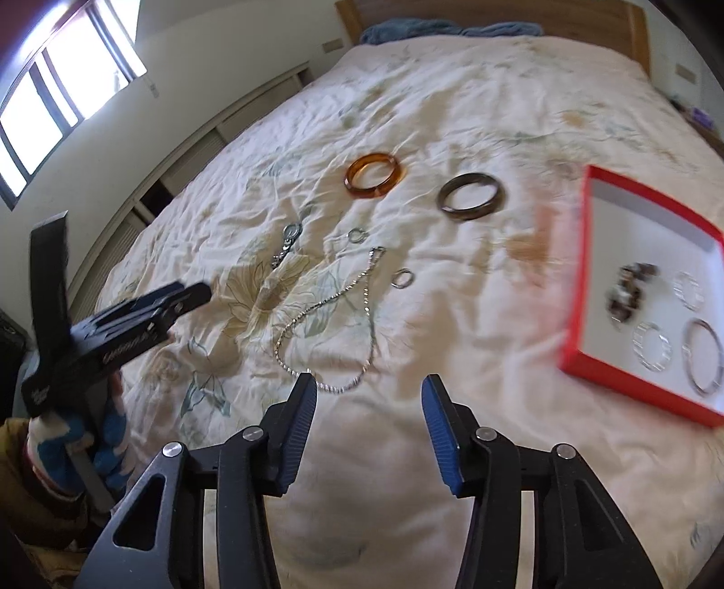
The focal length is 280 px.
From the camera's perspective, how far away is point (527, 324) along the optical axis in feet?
0.612

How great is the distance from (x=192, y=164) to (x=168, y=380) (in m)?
1.467

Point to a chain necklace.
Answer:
(326,317)

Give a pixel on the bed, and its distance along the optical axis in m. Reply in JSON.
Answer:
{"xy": [400, 483], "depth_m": 0.154}

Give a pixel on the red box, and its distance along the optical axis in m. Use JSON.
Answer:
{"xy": [584, 254], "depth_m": 0.157}

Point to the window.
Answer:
[50, 104]

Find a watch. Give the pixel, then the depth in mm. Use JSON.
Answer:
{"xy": [290, 236], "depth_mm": 323}

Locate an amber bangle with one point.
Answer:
(373, 176)

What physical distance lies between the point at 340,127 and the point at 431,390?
0.538 metres

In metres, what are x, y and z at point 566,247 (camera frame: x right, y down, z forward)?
(0.181, -0.056, 0.204)

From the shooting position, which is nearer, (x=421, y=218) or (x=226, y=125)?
(x=421, y=218)

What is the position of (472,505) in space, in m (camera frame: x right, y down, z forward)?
(0.066, 0.125, 0.137)

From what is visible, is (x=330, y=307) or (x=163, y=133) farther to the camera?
(x=163, y=133)

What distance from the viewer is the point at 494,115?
1.147 feet

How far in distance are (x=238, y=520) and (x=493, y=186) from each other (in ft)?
1.069

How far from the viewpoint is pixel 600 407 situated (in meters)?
0.134

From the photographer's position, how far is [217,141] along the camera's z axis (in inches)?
48.37

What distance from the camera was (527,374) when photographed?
0.168 m

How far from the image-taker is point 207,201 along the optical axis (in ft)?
1.671

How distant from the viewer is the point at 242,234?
0.351m

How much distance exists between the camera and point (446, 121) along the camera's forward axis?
373 mm

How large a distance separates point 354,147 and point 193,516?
1.395 feet

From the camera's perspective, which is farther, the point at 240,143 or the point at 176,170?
the point at 176,170
